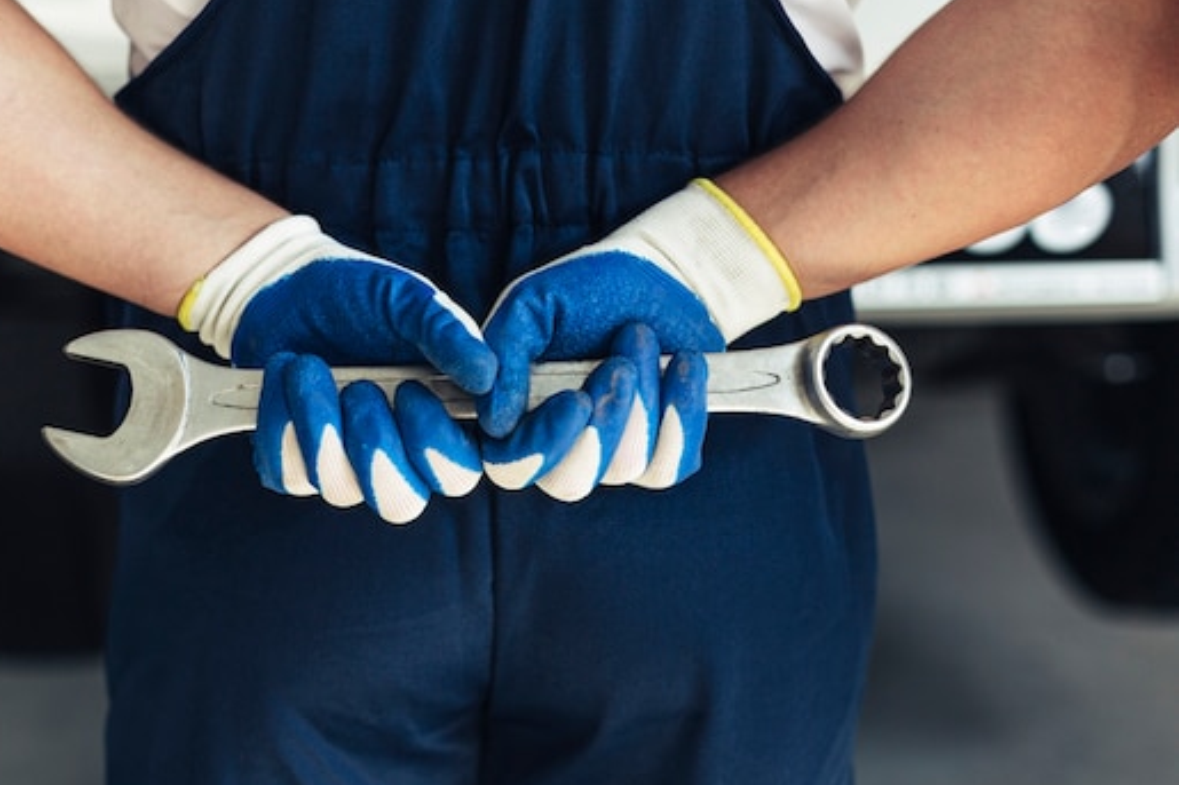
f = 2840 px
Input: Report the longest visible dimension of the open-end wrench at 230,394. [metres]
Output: 0.42 m
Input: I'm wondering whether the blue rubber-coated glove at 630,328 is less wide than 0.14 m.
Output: yes
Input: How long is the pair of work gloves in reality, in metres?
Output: 0.28 m
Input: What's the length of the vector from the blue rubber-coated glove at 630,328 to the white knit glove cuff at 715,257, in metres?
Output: 0.07 m
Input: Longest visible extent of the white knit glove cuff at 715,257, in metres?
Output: 0.09 m
